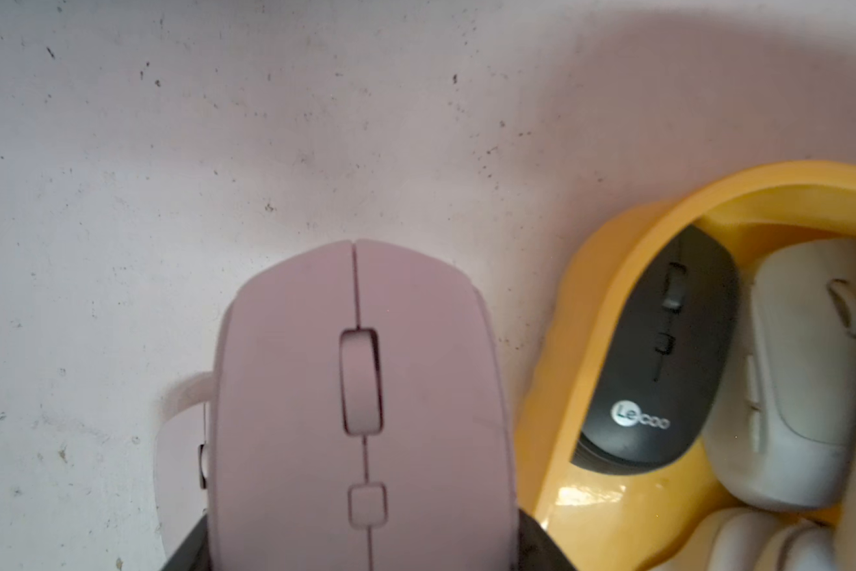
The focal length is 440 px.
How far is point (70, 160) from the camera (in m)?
0.190
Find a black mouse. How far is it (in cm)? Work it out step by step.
Location: (656, 387)
Endpoints: (627, 473), (707, 235)
Size in the image = sqrt((707 - 627)**2 + (473 - 235)**2) = 251 px
True size ~ 8.9 cm
Depth = focal length * true size / size in the image = 440 * 8.9 / 251 = 15.6 cm
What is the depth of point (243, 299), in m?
0.081
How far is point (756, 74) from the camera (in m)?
0.167
